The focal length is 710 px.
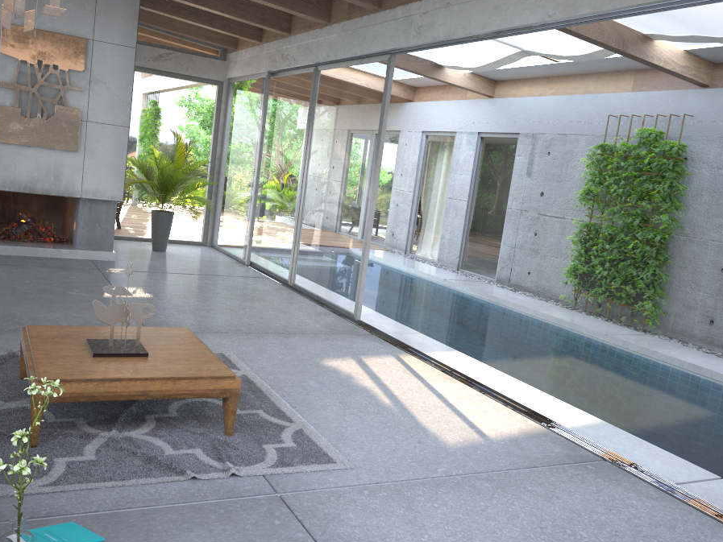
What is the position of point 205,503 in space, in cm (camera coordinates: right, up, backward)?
(-69, -103, -316)

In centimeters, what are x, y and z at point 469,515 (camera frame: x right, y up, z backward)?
(51, -116, -340)

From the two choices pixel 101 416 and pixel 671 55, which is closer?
pixel 101 416

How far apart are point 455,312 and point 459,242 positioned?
3995mm

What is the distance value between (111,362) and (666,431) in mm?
3979

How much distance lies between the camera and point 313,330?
6773 mm

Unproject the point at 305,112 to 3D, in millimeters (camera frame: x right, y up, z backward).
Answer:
(-707, 1988, -8950)

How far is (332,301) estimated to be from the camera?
8.00 m

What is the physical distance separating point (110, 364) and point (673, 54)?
7385 millimetres

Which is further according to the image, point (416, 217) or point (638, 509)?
point (416, 217)

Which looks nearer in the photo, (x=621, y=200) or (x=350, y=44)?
(x=350, y=44)

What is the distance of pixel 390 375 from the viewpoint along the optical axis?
5.60 metres

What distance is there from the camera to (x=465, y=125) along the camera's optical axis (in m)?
12.9

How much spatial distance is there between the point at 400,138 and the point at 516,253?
450 centimetres

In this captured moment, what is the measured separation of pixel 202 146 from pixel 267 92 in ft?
6.87

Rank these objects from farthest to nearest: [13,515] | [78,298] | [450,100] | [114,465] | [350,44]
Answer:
[450,100] → [350,44] → [78,298] → [114,465] → [13,515]

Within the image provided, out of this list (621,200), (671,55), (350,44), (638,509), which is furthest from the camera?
(621,200)

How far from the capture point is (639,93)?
9556 mm

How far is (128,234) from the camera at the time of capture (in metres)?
11.3

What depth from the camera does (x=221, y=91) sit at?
11.5m

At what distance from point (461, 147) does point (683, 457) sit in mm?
8893

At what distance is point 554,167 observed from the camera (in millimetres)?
10870

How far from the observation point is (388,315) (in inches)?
328
